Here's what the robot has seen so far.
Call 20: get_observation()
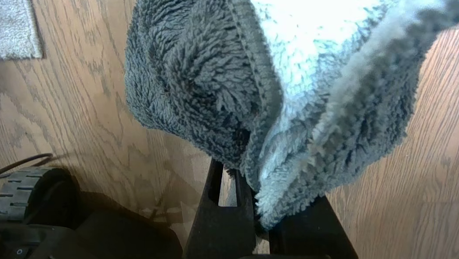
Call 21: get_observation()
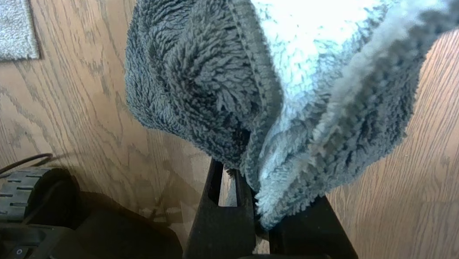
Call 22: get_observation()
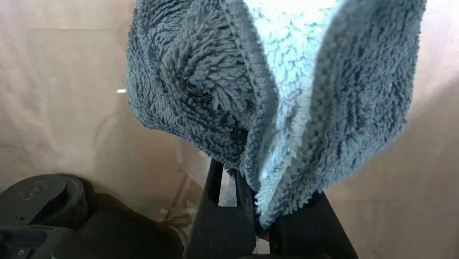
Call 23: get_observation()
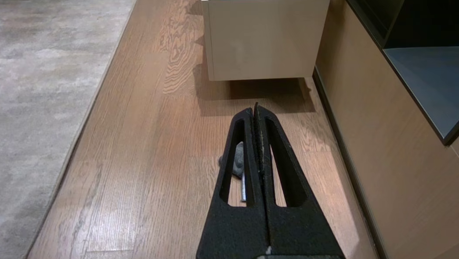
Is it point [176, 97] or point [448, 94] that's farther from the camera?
point [176, 97]
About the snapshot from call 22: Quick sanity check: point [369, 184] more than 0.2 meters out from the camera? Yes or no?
yes
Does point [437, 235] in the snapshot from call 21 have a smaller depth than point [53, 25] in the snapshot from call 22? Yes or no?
no
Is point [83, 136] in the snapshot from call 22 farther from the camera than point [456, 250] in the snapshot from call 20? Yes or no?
no
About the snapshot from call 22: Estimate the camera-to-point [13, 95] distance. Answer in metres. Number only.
0.469
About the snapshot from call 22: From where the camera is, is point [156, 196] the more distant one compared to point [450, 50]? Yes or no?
yes
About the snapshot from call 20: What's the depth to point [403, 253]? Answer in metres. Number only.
0.597
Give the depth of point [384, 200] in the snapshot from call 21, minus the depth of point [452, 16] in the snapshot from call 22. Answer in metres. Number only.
0.136
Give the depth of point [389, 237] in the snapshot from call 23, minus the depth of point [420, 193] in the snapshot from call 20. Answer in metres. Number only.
0.137
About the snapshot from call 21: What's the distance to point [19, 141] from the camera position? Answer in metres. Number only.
0.505
